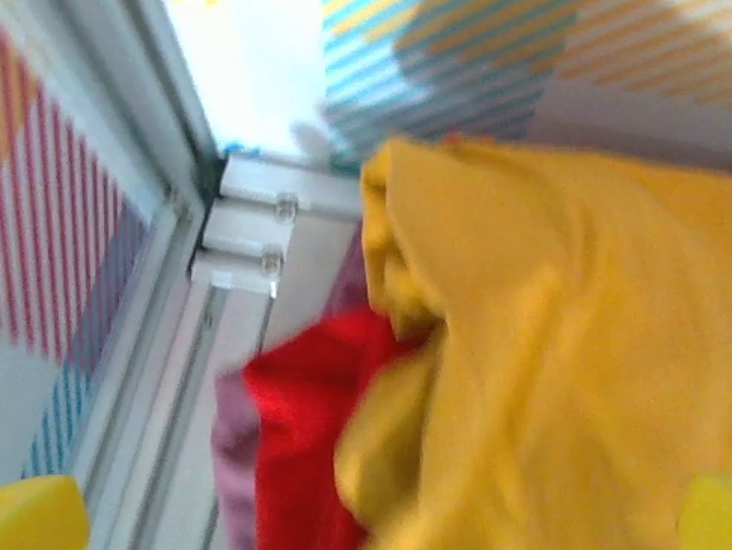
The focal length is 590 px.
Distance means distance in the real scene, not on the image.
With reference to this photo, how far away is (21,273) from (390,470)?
0.162 meters

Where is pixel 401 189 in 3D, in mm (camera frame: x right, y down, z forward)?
(10, -24, 168)

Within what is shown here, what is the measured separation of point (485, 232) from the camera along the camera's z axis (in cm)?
16.2

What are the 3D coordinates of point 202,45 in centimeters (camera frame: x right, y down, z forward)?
(-6.6, -9.3, 24.1)

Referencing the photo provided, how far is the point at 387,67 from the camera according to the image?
23.1 cm

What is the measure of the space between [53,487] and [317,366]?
11.0 cm

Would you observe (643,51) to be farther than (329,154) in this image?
No

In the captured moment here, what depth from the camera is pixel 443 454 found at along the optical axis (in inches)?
5.32

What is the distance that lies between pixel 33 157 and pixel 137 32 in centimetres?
6.1

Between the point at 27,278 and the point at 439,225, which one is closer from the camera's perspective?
the point at 439,225

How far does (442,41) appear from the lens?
214mm

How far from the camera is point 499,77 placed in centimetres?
22.4

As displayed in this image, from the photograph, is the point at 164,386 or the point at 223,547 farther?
the point at 164,386

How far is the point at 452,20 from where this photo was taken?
20.4cm

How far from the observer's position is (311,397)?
190mm

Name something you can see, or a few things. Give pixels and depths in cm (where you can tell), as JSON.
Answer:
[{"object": "red tee", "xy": [298, 493], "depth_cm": 18.6}, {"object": "mustard-yellow tee", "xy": [612, 372]}]

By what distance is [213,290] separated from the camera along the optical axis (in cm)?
29.1

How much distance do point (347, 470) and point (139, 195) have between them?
0.660 feet
